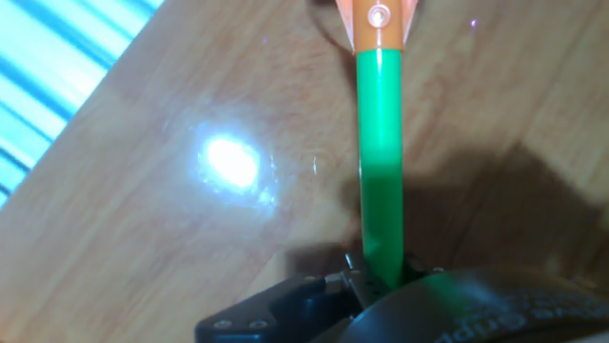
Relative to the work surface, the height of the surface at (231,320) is 191 millimetres.
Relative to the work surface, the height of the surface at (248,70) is 0 millimetres.
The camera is 303 millimetres above the work surface.
